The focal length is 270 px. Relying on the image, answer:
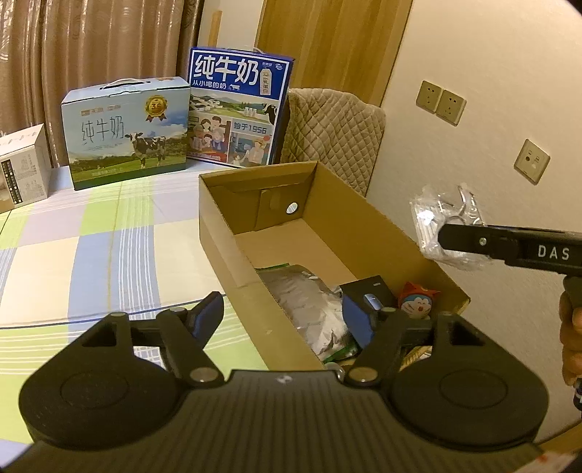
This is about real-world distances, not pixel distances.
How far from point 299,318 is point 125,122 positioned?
0.474 metres

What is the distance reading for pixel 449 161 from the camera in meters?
0.683

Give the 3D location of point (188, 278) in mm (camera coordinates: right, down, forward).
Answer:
(-141, 68, 378)

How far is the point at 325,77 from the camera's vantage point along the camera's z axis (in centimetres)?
69.4

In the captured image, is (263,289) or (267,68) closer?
(263,289)

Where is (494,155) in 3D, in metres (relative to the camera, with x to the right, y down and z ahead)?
(0.562, -0.207, 0.550)

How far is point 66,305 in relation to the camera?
283 millimetres

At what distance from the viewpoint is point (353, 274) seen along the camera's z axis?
44.7cm

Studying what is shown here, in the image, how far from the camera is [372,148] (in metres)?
0.884

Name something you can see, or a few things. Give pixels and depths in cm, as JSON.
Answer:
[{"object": "checked bed sheet", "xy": [91, 247], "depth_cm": 37.0}]

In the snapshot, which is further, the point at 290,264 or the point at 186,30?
the point at 186,30

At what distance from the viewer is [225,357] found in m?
0.301

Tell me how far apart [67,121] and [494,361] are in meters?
0.610

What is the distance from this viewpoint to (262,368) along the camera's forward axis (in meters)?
0.299

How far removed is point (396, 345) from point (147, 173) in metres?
0.598

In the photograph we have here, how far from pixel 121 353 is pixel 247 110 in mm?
569

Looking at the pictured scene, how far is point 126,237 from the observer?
1.332 ft

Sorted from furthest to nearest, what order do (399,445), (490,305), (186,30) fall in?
1. (186,30)
2. (490,305)
3. (399,445)
